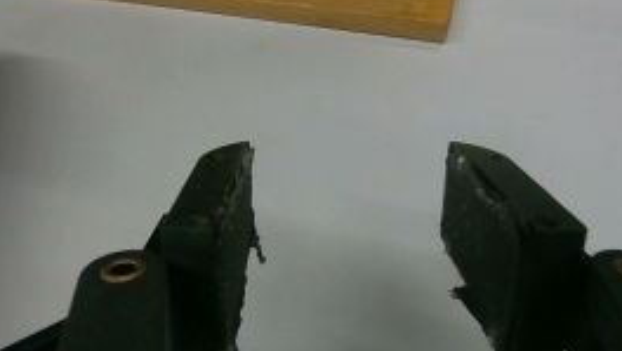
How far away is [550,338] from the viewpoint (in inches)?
3.02

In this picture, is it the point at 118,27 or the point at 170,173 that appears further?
the point at 118,27

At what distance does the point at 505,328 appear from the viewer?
7.8cm

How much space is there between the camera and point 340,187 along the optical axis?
0.163 metres

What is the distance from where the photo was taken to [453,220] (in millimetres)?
98

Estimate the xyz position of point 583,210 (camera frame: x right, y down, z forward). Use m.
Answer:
(0.079, 0.010, 0.150)

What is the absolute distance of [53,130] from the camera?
0.191 meters

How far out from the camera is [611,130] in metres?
0.165

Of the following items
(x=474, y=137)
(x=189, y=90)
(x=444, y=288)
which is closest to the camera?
(x=444, y=288)

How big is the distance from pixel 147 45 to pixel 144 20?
19mm

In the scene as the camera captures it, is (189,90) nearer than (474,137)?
No

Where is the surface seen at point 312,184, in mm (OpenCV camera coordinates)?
(0, 3, 165)

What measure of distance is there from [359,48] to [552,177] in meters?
0.087

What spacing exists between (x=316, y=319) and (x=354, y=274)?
0.054 ft

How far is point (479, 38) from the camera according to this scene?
0.649 feet

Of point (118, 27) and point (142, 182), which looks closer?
point (142, 182)

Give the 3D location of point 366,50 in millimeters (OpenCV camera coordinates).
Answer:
(22, -49, 200)

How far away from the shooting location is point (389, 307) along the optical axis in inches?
5.48

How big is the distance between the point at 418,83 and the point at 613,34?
0.257 feet

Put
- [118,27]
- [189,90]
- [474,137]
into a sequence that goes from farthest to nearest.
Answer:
[118,27] → [189,90] → [474,137]

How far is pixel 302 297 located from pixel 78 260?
71 millimetres

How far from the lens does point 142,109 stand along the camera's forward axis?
0.633 feet
